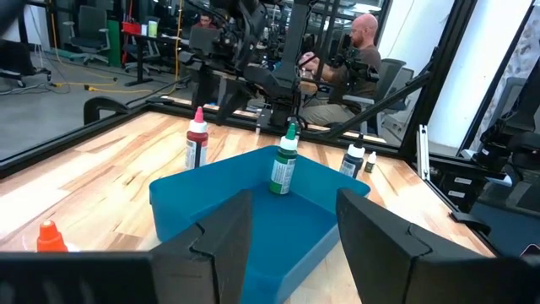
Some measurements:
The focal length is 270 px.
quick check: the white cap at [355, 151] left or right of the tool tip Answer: right
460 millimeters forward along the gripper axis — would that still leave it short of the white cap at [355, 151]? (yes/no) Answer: no
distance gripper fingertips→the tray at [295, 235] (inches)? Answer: 11.1 inches
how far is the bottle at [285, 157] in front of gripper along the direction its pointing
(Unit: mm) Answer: 315 millimeters
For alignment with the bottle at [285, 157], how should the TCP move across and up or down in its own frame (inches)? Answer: 0.4 inches to the right, 3.9 inches down
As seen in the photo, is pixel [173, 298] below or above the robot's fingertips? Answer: below
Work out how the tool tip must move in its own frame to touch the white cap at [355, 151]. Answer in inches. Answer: 5.2 inches to the right, 4.0 inches down, 13.7 inches forward
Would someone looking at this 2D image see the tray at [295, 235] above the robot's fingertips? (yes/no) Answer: no
